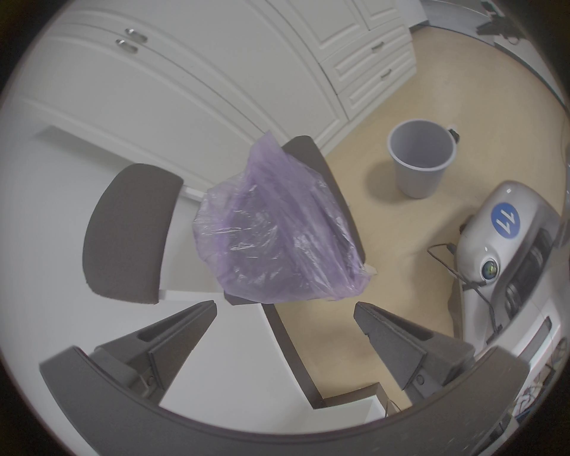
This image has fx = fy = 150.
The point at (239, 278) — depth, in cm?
About 23.9 cm.
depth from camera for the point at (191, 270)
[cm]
About 60.2 cm.
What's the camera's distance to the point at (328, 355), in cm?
About 54.8 cm.
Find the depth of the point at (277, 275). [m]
About 0.226 m.
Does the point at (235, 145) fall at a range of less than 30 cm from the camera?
No.
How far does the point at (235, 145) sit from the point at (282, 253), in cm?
About 58.1 cm.
